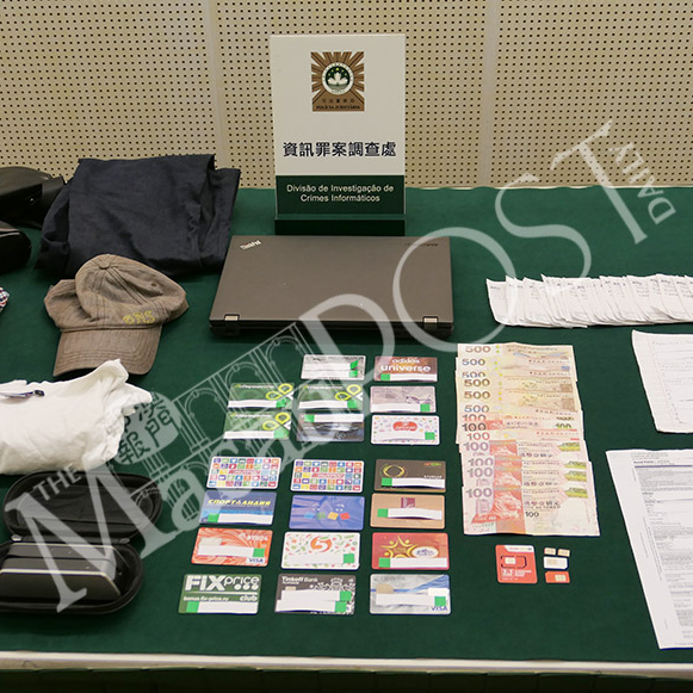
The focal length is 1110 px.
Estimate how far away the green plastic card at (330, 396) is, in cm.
146.5
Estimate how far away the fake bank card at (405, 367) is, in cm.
151.0
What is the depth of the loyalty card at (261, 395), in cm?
147.7
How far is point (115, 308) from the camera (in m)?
1.52
